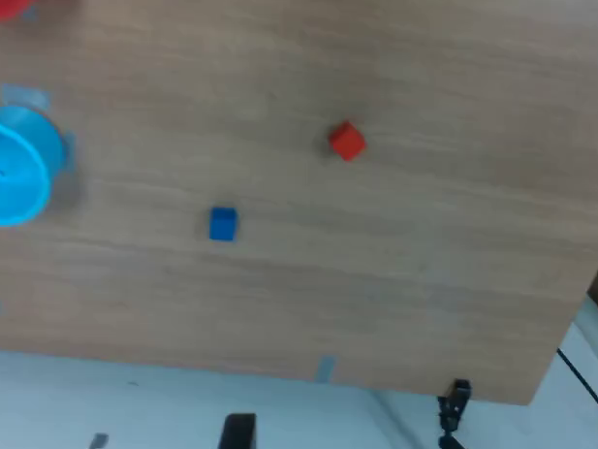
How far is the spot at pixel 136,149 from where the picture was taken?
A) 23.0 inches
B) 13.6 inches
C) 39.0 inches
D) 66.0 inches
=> A) 23.0 inches
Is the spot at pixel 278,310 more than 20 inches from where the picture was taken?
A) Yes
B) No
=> A) Yes
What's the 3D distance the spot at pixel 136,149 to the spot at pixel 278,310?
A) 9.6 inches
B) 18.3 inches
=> A) 9.6 inches
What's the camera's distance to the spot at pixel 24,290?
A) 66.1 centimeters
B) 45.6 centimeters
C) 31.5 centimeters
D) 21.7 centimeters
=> A) 66.1 centimeters
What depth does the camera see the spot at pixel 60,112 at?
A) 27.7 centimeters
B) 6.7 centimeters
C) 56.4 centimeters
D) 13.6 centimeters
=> C) 56.4 centimeters
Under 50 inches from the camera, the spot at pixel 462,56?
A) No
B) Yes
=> B) Yes
